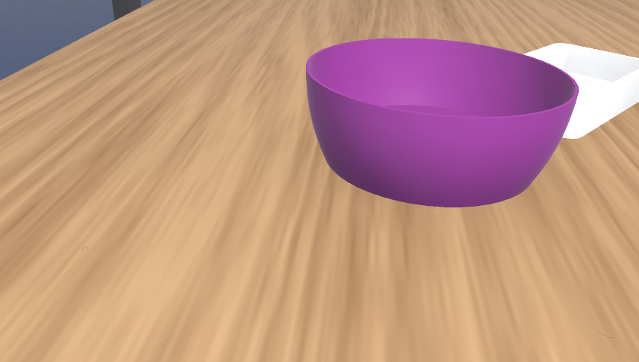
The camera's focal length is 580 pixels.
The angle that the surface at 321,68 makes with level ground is 85 degrees.
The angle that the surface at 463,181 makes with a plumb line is 17 degrees.
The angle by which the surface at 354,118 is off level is 85 degrees.
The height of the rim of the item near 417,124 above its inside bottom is 3.7 centimetres.
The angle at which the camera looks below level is 27 degrees.
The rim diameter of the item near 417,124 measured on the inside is 12.1 centimetres.
